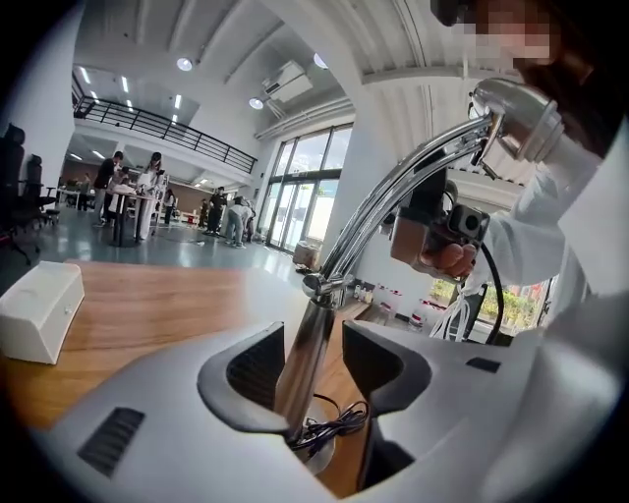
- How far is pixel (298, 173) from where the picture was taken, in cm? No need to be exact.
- 489 centimetres
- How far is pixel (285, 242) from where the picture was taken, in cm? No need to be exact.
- 499 centimetres
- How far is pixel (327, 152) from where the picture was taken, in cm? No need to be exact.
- 431 centimetres
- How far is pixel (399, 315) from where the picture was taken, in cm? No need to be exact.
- 255 centimetres
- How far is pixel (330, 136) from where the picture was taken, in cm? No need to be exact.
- 427 centimetres
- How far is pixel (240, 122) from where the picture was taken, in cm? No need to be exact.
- 478 centimetres
